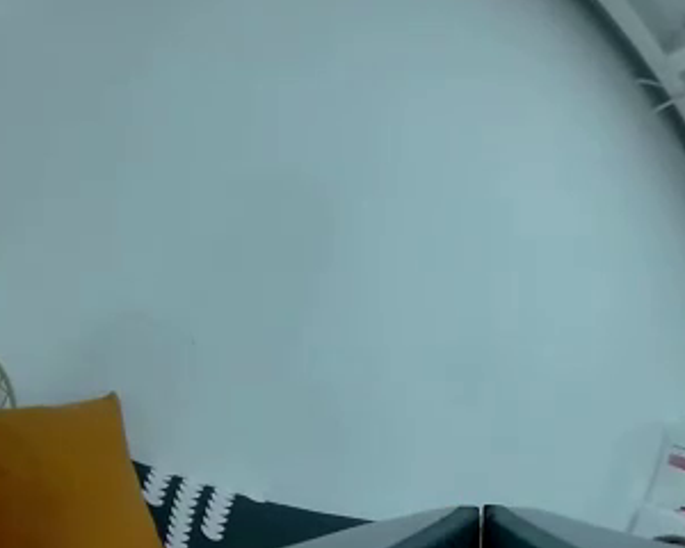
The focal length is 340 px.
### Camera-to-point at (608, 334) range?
Close to 1.068 m.

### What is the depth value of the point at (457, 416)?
Maybe 0.896 m.

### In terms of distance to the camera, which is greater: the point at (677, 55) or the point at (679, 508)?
The point at (677, 55) lies farther out.

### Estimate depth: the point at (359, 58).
Somewhere near 0.968 m.

